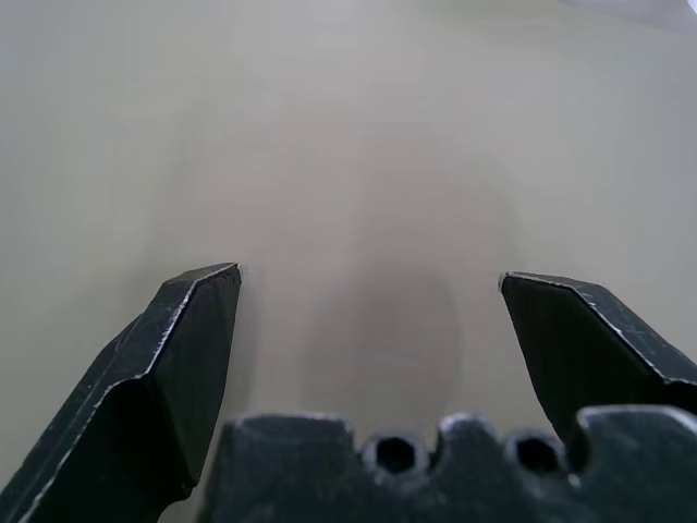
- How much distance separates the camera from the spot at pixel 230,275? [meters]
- approx. 0.089 m
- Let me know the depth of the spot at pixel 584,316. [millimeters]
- approx. 70 mm
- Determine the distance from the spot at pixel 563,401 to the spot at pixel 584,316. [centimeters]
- approx. 1.7 cm
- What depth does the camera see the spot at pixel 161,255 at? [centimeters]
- approx. 10.7 cm
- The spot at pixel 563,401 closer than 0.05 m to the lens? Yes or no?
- no
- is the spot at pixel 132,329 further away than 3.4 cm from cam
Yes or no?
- yes
